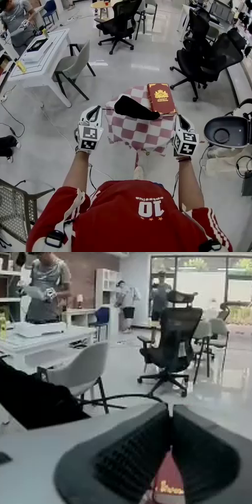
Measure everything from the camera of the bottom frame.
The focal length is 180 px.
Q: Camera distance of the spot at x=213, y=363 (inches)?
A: ~111.4 inches
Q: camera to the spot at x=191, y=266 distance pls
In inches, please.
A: ~149.7 inches
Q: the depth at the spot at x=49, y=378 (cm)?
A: ~116.0 centimetres
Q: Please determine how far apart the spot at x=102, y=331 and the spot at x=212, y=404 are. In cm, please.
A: ~336.1 centimetres
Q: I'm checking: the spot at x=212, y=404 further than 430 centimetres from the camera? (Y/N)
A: N
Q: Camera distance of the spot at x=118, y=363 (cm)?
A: ~304.5 centimetres
